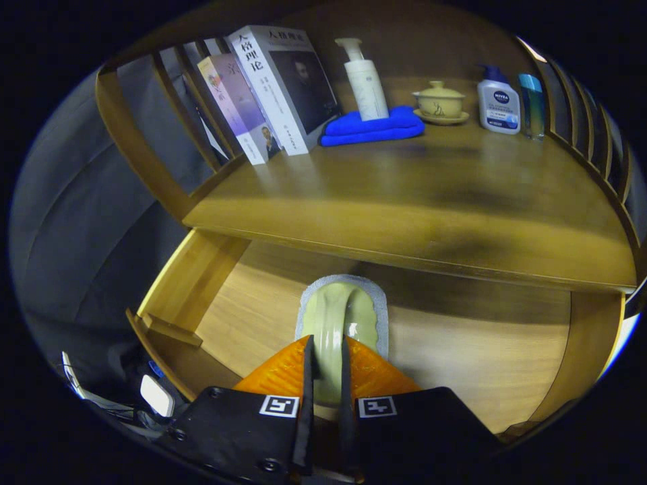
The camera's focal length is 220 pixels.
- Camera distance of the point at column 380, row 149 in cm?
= 22.1
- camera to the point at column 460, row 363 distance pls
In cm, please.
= 13.8
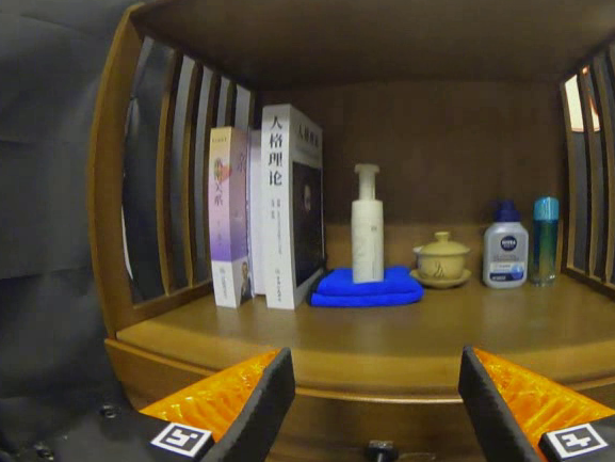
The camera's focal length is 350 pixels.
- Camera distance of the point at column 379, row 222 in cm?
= 44.9
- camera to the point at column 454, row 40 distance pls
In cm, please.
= 33.8
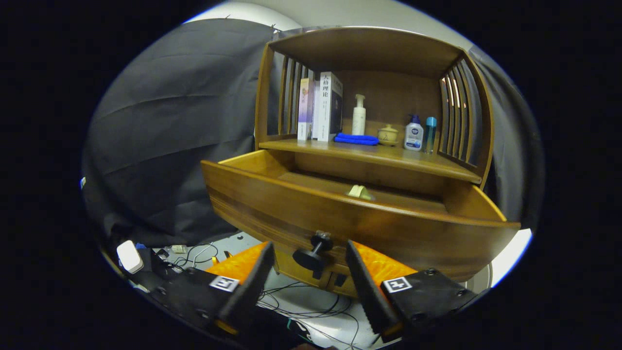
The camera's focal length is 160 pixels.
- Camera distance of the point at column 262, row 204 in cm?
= 19.7
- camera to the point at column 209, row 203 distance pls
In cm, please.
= 78.8
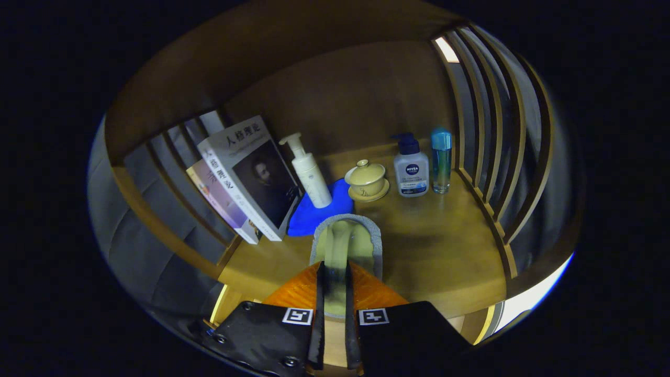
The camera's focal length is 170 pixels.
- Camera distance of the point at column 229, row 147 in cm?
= 22.8
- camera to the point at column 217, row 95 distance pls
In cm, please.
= 22.3
